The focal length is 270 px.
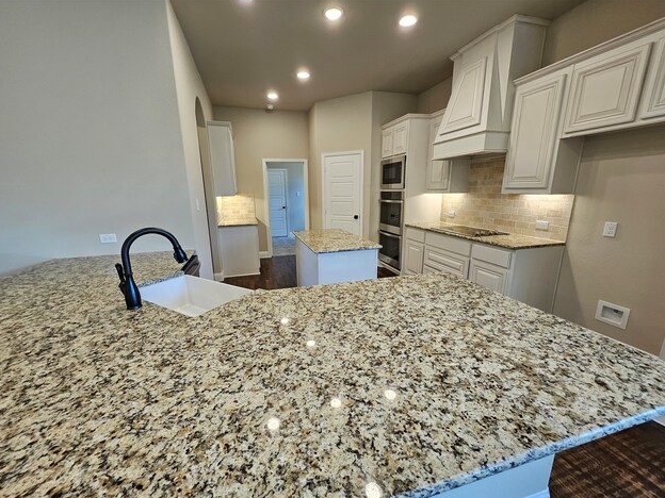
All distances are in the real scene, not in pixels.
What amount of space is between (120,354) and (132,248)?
184cm

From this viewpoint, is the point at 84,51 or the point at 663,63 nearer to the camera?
the point at 663,63

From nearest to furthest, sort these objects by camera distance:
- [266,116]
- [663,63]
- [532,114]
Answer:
1. [663,63]
2. [532,114]
3. [266,116]

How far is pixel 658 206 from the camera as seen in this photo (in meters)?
1.80

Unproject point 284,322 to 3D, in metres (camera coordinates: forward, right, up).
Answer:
(0.93, -0.17, -0.26)

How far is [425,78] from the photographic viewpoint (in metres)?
3.72

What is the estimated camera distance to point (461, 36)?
270 cm

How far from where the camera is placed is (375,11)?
2331 millimetres

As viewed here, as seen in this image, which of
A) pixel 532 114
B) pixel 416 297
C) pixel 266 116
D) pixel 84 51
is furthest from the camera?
pixel 266 116

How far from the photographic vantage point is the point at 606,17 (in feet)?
6.69

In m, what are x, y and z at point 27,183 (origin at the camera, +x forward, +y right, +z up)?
(2.04, -2.35, 0.50)

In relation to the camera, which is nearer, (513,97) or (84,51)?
(84,51)

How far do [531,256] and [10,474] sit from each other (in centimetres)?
299

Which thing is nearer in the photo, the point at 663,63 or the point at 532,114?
the point at 663,63

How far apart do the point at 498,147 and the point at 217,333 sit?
9.58ft

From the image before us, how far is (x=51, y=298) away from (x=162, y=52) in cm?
193

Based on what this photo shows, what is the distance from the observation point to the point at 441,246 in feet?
10.3

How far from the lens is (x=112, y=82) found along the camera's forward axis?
80.1 inches

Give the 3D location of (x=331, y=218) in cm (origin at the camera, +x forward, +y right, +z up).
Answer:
(485, -1, 55)

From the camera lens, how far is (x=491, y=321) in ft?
3.02

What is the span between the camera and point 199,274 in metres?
2.66

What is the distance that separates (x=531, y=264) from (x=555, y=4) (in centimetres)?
216

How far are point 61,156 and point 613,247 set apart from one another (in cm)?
430
